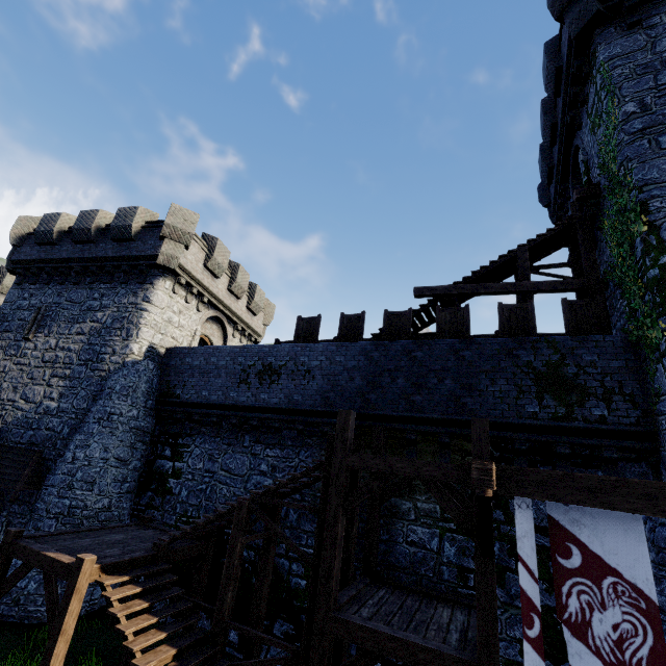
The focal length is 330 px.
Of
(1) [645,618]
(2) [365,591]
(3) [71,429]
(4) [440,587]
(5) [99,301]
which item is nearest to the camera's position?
(1) [645,618]

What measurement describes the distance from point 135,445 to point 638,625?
15.4m

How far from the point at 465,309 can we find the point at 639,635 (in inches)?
363

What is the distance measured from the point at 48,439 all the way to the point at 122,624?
10408mm

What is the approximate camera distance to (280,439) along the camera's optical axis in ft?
40.7

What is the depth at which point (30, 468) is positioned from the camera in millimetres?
12734

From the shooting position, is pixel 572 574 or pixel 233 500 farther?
pixel 233 500

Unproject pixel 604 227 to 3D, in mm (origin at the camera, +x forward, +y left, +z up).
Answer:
(10203, -8306, 3236)

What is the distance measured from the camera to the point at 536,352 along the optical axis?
9.77 meters

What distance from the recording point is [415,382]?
10.8 meters

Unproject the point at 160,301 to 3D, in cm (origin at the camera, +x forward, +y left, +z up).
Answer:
(1580, 817, 151)

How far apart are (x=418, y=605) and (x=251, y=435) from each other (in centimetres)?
760

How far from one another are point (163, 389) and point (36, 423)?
206 inches

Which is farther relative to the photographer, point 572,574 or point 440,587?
point 440,587

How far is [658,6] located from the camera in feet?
32.7

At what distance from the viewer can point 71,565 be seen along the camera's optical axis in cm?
730

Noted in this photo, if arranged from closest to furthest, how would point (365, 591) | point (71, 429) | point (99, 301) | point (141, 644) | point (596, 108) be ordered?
point (141, 644), point (365, 591), point (596, 108), point (71, 429), point (99, 301)

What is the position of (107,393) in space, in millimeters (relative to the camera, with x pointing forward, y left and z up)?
(13695, 9266, -2504)

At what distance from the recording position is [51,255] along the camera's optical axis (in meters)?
17.6

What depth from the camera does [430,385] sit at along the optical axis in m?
10.6

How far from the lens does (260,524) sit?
11.6 metres

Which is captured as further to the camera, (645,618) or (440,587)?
(440,587)

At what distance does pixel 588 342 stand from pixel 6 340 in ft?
80.5
